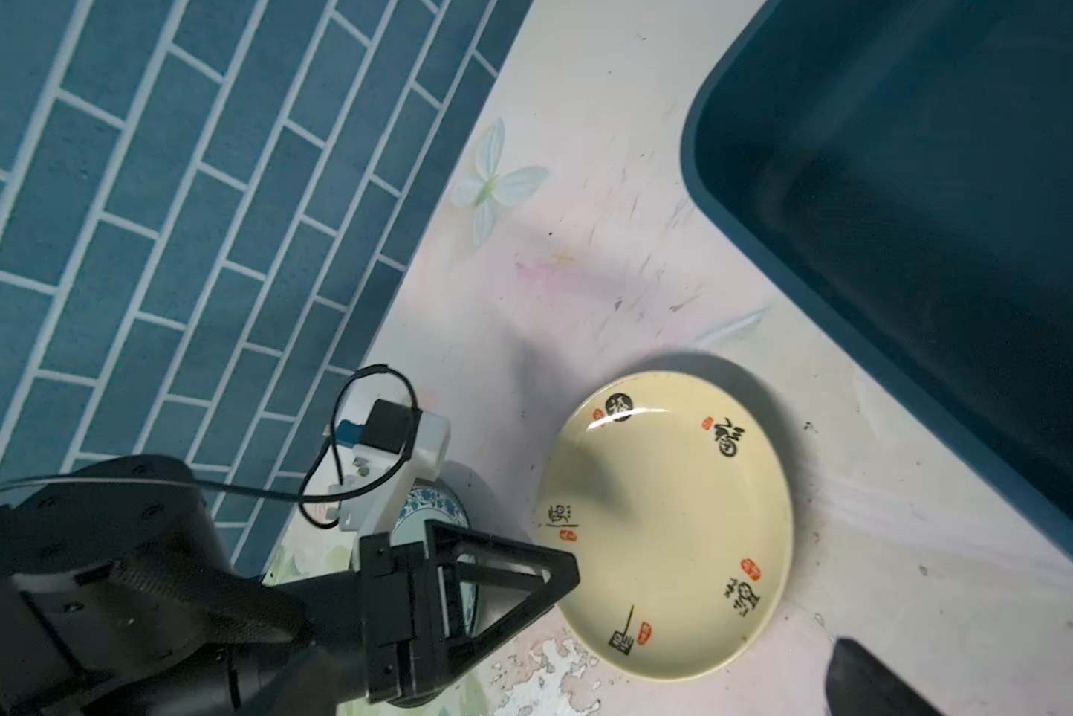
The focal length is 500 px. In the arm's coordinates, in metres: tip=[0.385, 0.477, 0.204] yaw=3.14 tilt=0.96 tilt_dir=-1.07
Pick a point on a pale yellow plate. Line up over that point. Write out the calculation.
Pale yellow plate: at (671, 528)
Spot straight below the gripper: (792, 608)
Gap right in the picture ≈ -0.058 m
Gap up in the picture ≈ 0.036 m
Picture right, in the arm's axes = (cos(yaw), sin(yaw)) = (cos(3.14), sin(3.14)) = (-1.000, 0.002)
Picture up, in the arm's axes = (-sin(yaw), cos(yaw)) = (-0.002, -1.000)
Move = gap right × picture right + gap up × picture up = -0.058 × (-1.000, 0.002) + 0.036 × (-0.002, -1.000) = (0.058, -0.036) m
Target = tip + move = (0.385, 0.477) + (0.058, -0.036) = (0.443, 0.441) m
Length of the move = √(0.058² + (-0.036)²) = 0.068 m
Lined up before the move (within 0.02 m)? 0.068 ≥ 0.02, so no
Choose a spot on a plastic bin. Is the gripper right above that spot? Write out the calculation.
Plastic bin: at (926, 149)
Spot straight below the gripper: (792, 608)
Gap right in the picture ≈ 0.091 m
Gap up in the picture ≈ 0.196 m
Picture right, in the arm's axes = (cos(yaw), sin(yaw)) = (cos(3.14), sin(3.14)) = (-1.000, 0.002)
Picture up, in the arm's axes = (-sin(yaw), cos(yaw)) = (-0.002, -1.000)
Move = gap right × picture right + gap up × picture up = 0.091 × (-1.000, 0.002) + 0.196 × (-0.002, -1.000) = (-0.091, -0.196) m
Target = tip + move = (0.385, 0.477) + (-0.091, -0.196) = (0.294, 0.281) m
Length of the move = √((-0.091)² + (-0.196)²) = 0.216 m
Lined up (within 0.02 m)? 0.216 ≥ 0.02, so no
